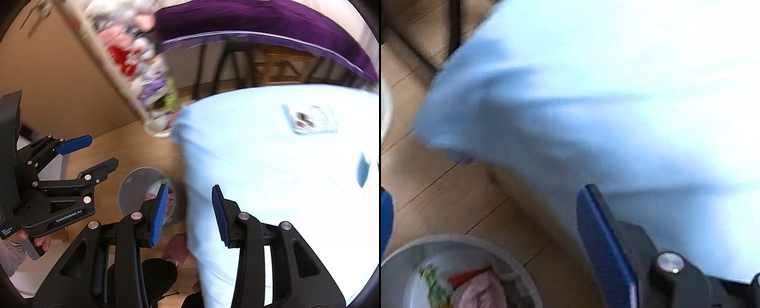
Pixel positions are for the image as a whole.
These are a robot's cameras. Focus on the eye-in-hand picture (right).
- Estimate the distance from the camera to the desk at column 629, row 98. Answer in cm. Leave out the unit.
= 27
- Estimate the distance from the camera to the spot at pixel column 483, row 232. Answer in cm. Leave out the unit.
= 70
- Estimate the distance from the camera to the spot at pixel column 440, row 23. Answer in cm. Leave out the unit.
= 85
- Estimate the distance from the camera to the trash at column 461, row 307. Answer in cm. Leave out the unit.
= 58
- Estimate the distance from the camera to the spot at pixel column 545, row 256. Answer in cm. Leave out the unit.
= 71
- Estimate the distance from the camera to the spot at pixel column 637, row 44. Answer in cm. Leave out the unit.
= 29
